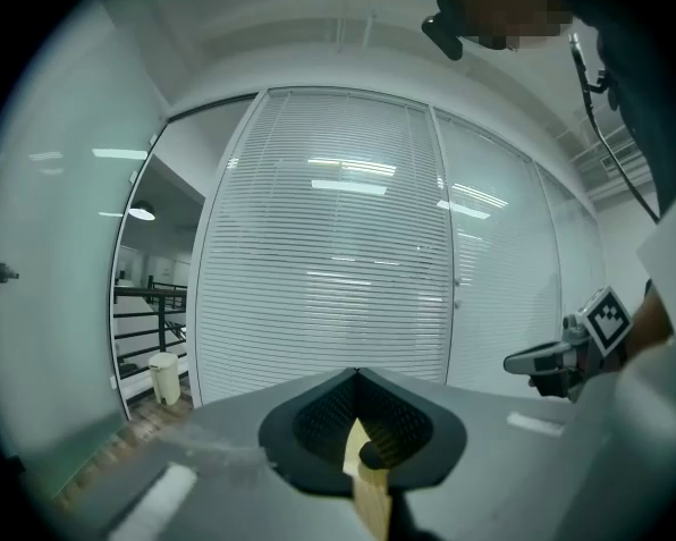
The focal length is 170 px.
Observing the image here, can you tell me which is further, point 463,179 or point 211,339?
point 463,179

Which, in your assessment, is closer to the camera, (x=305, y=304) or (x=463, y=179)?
(x=305, y=304)

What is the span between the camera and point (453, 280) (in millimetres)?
658

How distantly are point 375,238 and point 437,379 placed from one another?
67.3 centimetres

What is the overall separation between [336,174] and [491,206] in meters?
0.853

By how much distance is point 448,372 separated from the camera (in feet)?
1.958

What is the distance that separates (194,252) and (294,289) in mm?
487

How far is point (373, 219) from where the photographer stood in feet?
2.277

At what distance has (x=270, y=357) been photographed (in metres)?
0.608

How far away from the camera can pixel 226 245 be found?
66.1cm

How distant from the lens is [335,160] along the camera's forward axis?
732 mm

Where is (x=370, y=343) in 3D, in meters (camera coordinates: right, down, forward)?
(0.124, 0.283, 0.624)

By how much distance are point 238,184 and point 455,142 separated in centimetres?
121.7

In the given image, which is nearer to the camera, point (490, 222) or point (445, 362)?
point (445, 362)

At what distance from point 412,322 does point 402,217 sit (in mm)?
450

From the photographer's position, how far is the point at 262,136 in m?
0.744

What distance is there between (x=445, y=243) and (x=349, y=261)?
0.442 m

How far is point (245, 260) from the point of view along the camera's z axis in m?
0.657

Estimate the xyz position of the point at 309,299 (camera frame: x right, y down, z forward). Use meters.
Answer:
(-0.111, 0.112, 0.644)

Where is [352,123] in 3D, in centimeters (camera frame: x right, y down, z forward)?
(6.6, -80.2, 76.8)

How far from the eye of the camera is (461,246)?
677mm
